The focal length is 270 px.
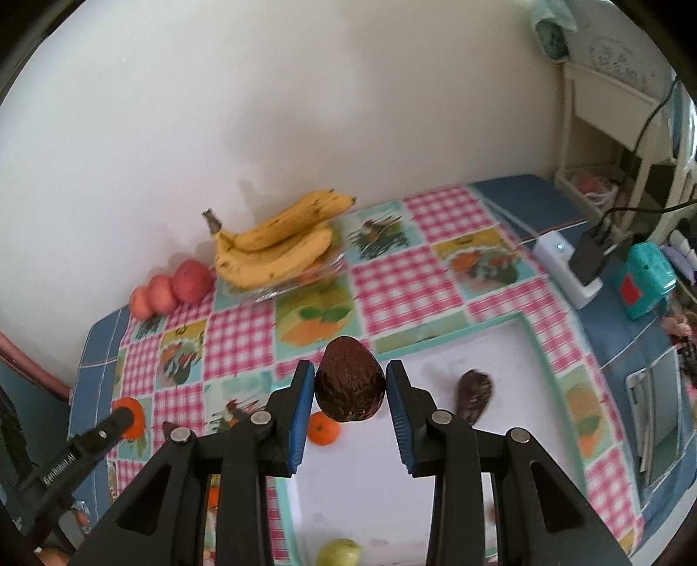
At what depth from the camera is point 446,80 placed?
294 millimetres

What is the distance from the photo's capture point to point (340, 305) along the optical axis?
0.35 m

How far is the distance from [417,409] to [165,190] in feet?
1.63

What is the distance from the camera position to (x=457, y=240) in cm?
37.0

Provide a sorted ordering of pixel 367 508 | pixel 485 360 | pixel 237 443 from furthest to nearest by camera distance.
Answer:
pixel 485 360, pixel 367 508, pixel 237 443

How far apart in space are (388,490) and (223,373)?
258mm

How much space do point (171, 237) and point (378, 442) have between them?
0.50 m

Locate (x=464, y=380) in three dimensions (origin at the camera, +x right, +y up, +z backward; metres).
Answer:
(0.111, -0.077, -0.228)

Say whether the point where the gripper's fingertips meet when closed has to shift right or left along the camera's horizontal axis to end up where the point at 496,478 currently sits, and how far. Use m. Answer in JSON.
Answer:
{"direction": "right", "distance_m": 0.044}

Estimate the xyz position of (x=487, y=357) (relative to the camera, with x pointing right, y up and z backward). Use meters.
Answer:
(0.152, -0.063, -0.258)

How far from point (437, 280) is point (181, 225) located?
45.1 centimetres

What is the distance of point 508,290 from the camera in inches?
11.39

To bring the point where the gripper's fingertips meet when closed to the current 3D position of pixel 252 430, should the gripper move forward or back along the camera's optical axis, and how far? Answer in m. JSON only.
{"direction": "back", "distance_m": 0.062}

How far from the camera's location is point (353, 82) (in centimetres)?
29.4

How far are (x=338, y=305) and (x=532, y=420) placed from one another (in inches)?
10.76

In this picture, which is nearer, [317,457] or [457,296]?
[317,457]

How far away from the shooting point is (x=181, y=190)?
0.37m

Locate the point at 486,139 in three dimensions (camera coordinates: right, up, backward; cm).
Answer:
(25.4, 29.1, -37.5)

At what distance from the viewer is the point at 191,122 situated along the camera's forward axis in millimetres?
290

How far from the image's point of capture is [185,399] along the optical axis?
0.33m

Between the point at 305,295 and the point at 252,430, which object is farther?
the point at 305,295

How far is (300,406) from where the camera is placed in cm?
8.4

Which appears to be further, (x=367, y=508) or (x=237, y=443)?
(x=367, y=508)

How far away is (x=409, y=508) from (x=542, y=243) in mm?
364

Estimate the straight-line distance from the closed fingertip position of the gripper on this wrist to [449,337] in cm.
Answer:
16.9

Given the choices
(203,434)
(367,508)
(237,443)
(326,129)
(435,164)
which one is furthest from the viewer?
(435,164)

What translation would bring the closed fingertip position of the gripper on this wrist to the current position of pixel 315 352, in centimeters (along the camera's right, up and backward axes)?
(-3.9, -2.8, -18.5)
